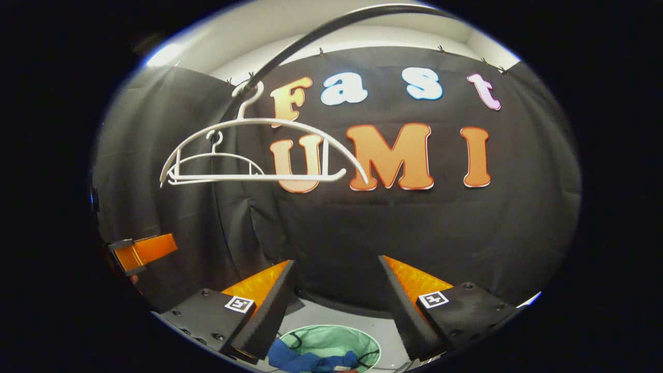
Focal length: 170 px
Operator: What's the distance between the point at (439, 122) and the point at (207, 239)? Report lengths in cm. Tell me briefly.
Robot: About 139.4 centimeters apart.
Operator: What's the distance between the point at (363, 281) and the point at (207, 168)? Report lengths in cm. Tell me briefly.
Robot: About 107.1 centimeters apart.
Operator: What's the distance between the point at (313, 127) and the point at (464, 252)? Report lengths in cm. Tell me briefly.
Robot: About 103.7 centimeters apart.
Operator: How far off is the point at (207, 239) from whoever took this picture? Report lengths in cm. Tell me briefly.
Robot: I'd estimate 73.7 centimeters.
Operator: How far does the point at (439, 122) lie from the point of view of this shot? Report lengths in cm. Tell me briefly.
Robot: It's roughly 55.8 centimeters from the lens.
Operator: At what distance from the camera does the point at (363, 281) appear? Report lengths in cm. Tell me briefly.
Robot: Somewhere near 77.6 centimeters.
